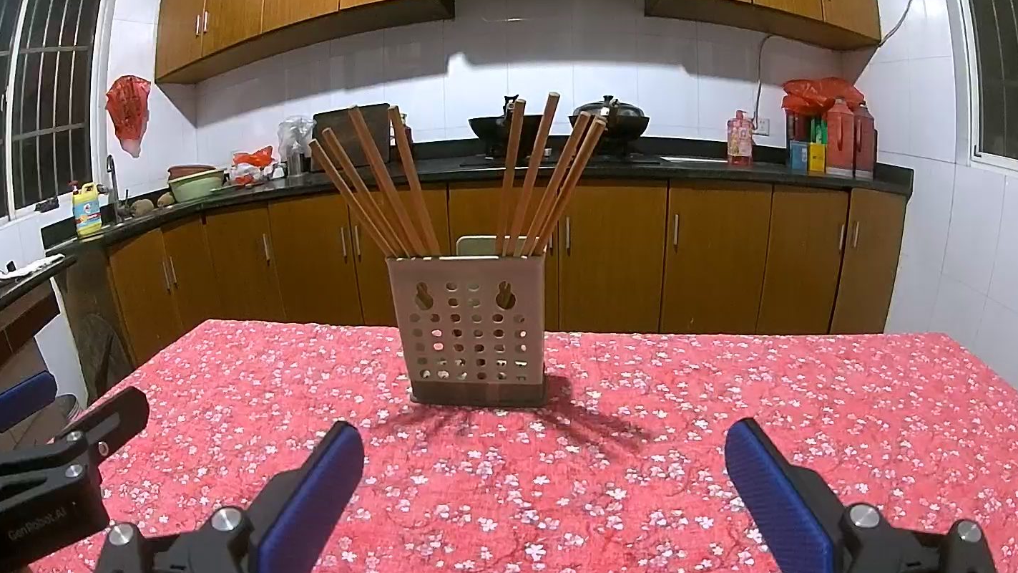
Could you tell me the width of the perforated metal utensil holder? 125 mm
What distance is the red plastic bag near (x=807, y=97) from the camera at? 1611 mm
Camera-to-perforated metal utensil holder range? 362 mm
